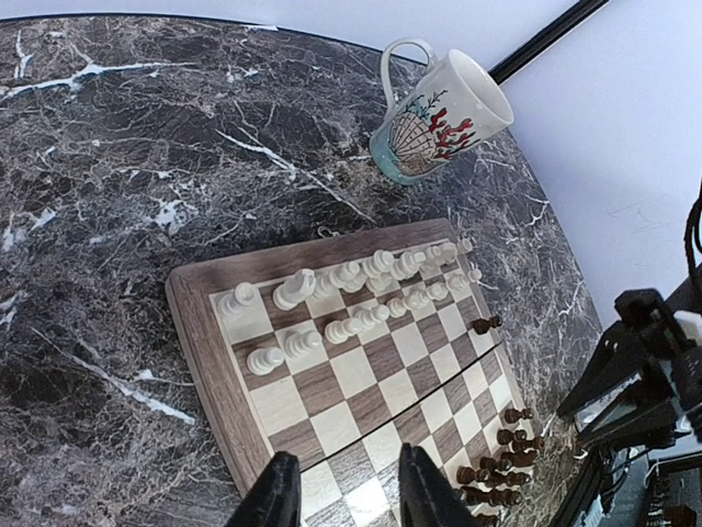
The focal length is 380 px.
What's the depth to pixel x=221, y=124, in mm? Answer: 303 millimetres.
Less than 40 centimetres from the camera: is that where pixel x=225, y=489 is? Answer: Yep.
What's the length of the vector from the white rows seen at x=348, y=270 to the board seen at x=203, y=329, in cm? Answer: 9.5 centimetres.
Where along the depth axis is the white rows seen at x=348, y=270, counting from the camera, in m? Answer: 0.234 metres.
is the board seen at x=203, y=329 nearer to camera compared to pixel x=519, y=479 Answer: Yep.
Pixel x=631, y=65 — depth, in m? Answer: 0.530 metres.
